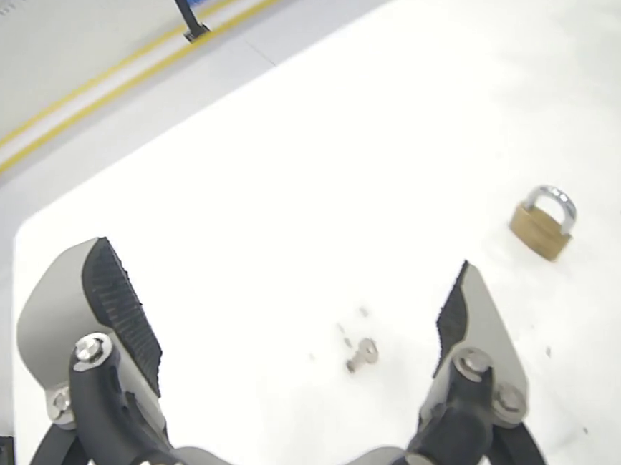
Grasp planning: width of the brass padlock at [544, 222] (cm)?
It's about 4.2 centimetres across.
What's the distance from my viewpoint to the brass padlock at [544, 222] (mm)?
Somewhere near 255 millimetres.
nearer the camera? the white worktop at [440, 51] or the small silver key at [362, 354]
Should be the small silver key.
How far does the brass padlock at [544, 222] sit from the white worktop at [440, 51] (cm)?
Straight line: 28.4 centimetres.
